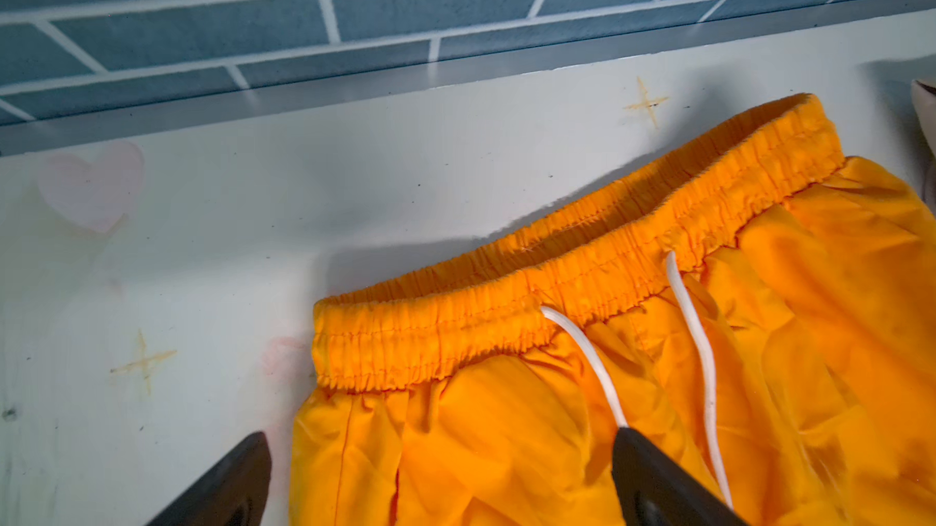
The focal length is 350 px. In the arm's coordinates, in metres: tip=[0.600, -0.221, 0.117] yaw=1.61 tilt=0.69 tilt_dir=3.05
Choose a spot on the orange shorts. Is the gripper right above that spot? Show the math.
Orange shorts: pixel (454, 423)
Where the gripper would land: (419, 387)
Error right in the picture ~ 0.016 m
Error up in the picture ~ -0.016 m
Picture right, in the arm's axes = (cos(yaw), sin(yaw)) = (cos(1.61), sin(1.61)) = (-0.039, 0.999)
Picture up, in the arm's axes = (-sin(yaw), cos(yaw)) = (-0.999, -0.039)
Move = error right * picture right + error up * picture up = 0.016 * (-0.039, 0.999) + (-0.016) * (-0.999, -0.039) = (0.015, 0.017) m
Goal = tip + move = (0.600, -0.221) + (0.015, 0.017) = (0.615, -0.204) m
Length of the move = sqrt(0.015**2 + 0.017**2) = 0.023 m
Lined up (within 0.02 m)? 0.023 >= 0.02, so no
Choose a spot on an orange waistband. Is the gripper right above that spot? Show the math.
Orange waistband: pixel (399, 333)
Where the gripper would land: (419, 387)
Error right in the picture ~ -0.011 m
Error up in the picture ~ 0.025 m
Picture right, in the arm's axes = (cos(yaw), sin(yaw)) = (cos(1.61), sin(1.61)) = (-0.039, 0.999)
Picture up, in the arm's axes = (-sin(yaw), cos(yaw)) = (-0.999, -0.039)
Move = error right * picture right + error up * picture up = -0.011 * (-0.039, 0.999) + 0.025 * (-0.999, -0.039) = (-0.025, -0.012) m
Goal = tip + move = (0.600, -0.221) + (-0.025, -0.012) = (0.575, -0.233) m
Length of the move = sqrt((-0.025)**2 + (-0.012)**2) = 0.028 m
Lined up (within 0.02 m)? 0.028 >= 0.02, so no
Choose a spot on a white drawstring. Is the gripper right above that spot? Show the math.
White drawstring: pixel (675, 281)
Where the gripper would land: (419, 387)
Error right in the picture ~ 0.132 m
Error up in the picture ~ 0.049 m
Picture right, in the arm's axes = (cos(yaw), sin(yaw)) = (cos(1.61), sin(1.61)) = (-0.039, 0.999)
Picture up, in the arm's axes = (-sin(yaw), cos(yaw)) = (-0.999, -0.039)
Move = error right * picture right + error up * picture up = 0.132 * (-0.039, 0.999) + 0.049 * (-0.999, -0.039) = (-0.054, 0.130) m
Goal = tip + move = (0.600, -0.221) + (-0.054, 0.130) = (0.546, -0.091) m
Length of the move = sqrt((-0.054)**2 + 0.130**2) = 0.141 m
Lined up (within 0.02 m)? 0.141 >= 0.02, so no
